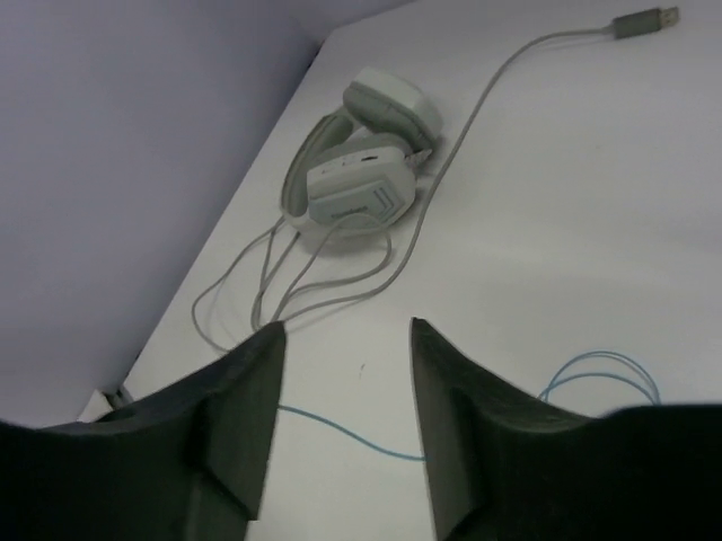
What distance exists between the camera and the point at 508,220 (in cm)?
36.8

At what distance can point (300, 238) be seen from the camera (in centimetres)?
54.8

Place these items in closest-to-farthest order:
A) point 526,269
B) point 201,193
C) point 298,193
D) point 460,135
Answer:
1. point 526,269
2. point 460,135
3. point 298,193
4. point 201,193

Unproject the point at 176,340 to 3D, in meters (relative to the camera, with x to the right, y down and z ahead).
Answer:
(-0.265, 0.096, 0.630)

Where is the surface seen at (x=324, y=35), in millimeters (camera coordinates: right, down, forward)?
(-72, -444, 825)

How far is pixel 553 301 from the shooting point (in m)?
0.312

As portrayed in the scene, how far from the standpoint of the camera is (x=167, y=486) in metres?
0.061

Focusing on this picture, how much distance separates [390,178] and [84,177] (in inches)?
20.07

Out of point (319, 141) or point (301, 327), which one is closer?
point (301, 327)

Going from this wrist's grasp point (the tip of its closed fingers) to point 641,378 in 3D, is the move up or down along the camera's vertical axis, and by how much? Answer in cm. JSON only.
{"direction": "down", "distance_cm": 4.2}

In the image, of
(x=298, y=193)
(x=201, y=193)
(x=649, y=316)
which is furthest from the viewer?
(x=201, y=193)

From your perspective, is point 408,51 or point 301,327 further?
point 408,51

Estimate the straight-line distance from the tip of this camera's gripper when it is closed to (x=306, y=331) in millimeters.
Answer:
321

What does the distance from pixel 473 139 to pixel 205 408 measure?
1.364ft

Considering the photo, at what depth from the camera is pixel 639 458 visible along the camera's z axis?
1.25 inches

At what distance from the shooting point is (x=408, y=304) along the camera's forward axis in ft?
1.292

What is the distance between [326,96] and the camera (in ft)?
2.253

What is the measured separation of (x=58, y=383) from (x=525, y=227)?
0.709m

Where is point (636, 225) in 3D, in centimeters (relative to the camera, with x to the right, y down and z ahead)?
(18.5, -3.2, 29.9)

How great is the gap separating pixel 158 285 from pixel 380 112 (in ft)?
1.705

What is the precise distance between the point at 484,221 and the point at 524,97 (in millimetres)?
137

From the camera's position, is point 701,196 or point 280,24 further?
point 280,24

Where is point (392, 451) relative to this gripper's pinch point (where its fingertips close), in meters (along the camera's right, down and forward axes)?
(0.027, 0.115, 0.188)

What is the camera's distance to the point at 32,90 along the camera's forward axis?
596mm

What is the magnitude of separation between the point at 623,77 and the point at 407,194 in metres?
0.200

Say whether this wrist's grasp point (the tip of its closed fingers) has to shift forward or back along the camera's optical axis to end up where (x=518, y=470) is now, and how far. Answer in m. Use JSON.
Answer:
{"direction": "back", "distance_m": 0.100}

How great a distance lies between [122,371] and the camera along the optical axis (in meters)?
0.732
